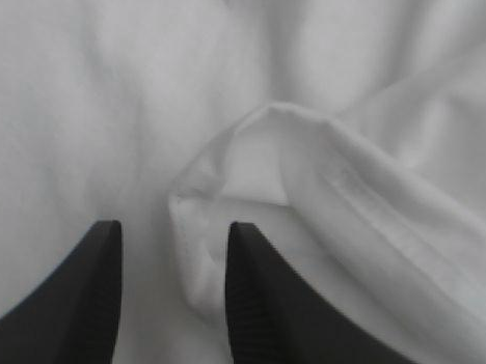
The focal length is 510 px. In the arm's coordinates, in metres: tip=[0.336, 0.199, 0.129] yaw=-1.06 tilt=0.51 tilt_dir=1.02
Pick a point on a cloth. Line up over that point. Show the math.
Cloth: at (43, 54)
Going straight down, the gripper lands at: (203, 237)
Offset right in the picture: about -0.056 m
Offset up in the picture: about 0.059 m
Picture right, in the arm's axes = (cos(yaw), sin(yaw)) = (cos(-1.06), sin(-1.06)) = (0.489, -0.872)
Picture up, in the arm's axes = (-sin(yaw), cos(yaw)) = (0.872, 0.489)
Move = offset right * picture right + offset up * picture up = -0.056 * (0.489, -0.872) + 0.059 * (0.872, 0.489) = (0.024, 0.078) m
Target = tip + move = (0.336, 0.199) + (0.024, 0.078) = (0.360, 0.277) m
Length of the move = sqrt(0.024^2 + 0.078^2) = 0.082 m
Lined up already (within 0.02 m)? 0.082 >= 0.02, so no
